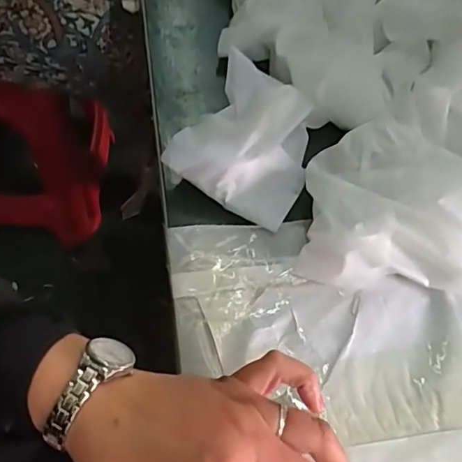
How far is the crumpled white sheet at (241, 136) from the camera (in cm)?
42.3
